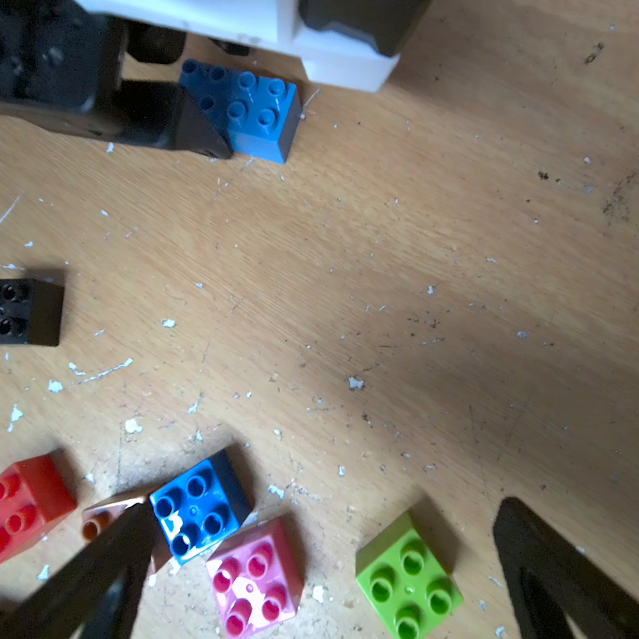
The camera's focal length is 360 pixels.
Seen from the camera, the blue brick at x=250, y=105 lies at a depth of eighteen centimetres.
The gripper's remaining advance to be level with the green square brick at x=406, y=584 is two centimetres.
The pink brick at x=257, y=582 sits eight centimetres from the gripper's fingertips.
In image space, the end effector points at the green square brick at x=406, y=584 after moving down.
From the hand's current position, the blue brick at x=250, y=105 is to the left.
Laterally, the green square brick at x=406, y=584 lies away from the gripper tips by four centimetres to the right.
